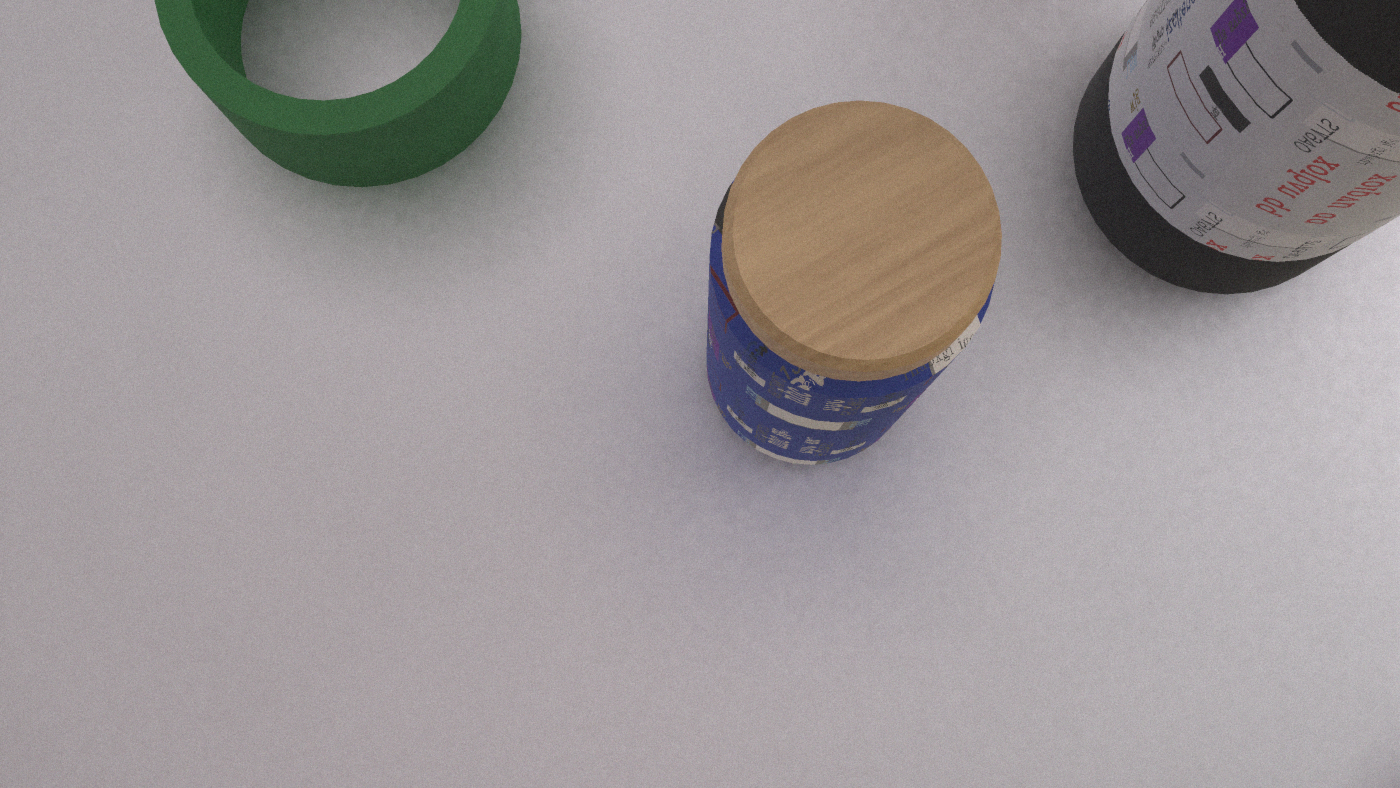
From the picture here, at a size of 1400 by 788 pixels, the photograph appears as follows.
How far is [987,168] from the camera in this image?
17.82 inches

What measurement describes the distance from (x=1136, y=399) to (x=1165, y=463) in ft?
0.07

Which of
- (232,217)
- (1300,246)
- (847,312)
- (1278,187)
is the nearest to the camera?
(847,312)

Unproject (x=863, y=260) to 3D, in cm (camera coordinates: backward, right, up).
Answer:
(-29.4, 3.2, 2.6)

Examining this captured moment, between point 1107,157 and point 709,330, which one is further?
point 1107,157

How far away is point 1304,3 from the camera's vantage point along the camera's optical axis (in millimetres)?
294

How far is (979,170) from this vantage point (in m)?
0.30

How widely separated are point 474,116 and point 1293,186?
0.23 meters

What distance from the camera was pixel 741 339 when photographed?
31.2 centimetres

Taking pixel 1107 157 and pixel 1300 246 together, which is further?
pixel 1107 157

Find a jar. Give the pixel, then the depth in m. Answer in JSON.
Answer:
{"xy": [845, 277], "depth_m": 0.294}

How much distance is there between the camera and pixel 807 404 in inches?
12.89

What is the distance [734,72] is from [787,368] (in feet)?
0.57

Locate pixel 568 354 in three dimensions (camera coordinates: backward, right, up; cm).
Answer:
(-44.3, -3.9, 1.2)

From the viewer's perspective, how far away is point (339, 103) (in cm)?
40.5

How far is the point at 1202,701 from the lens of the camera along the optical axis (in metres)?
0.43

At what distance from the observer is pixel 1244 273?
42.2cm

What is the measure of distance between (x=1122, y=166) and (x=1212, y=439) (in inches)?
3.44
